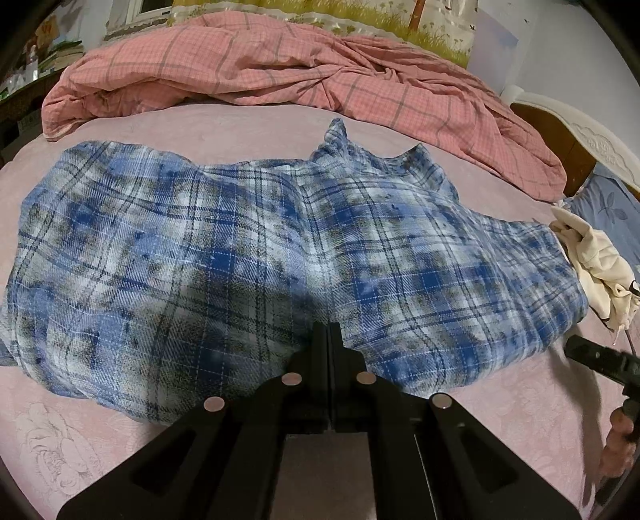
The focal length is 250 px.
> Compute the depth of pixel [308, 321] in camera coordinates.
11.6cm.
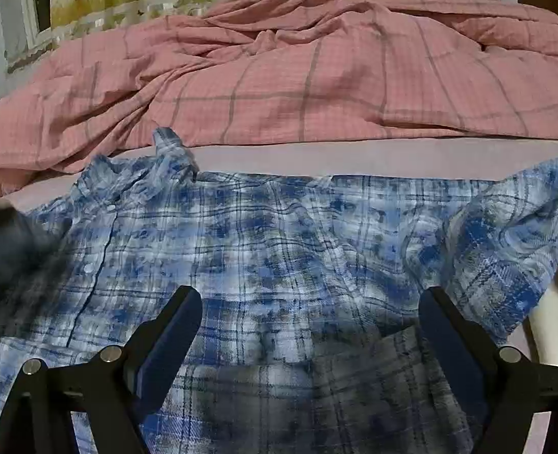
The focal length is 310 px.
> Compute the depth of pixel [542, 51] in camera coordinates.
37.3cm.
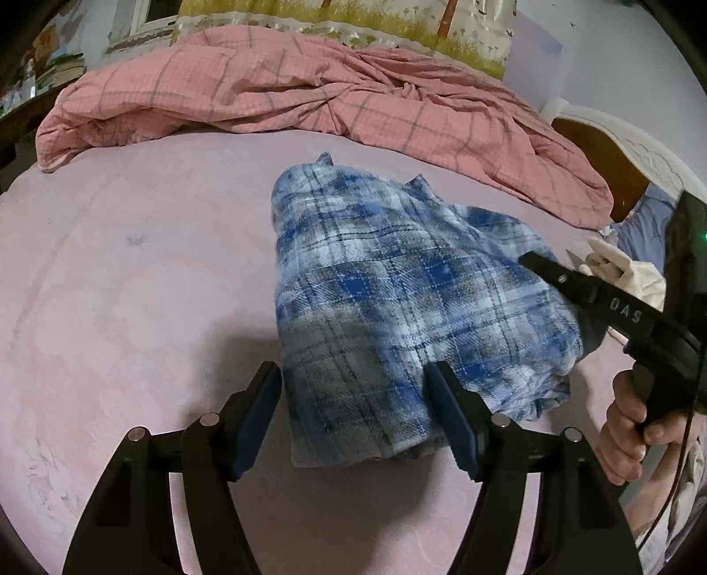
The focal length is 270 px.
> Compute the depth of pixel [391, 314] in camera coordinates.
11.5cm.
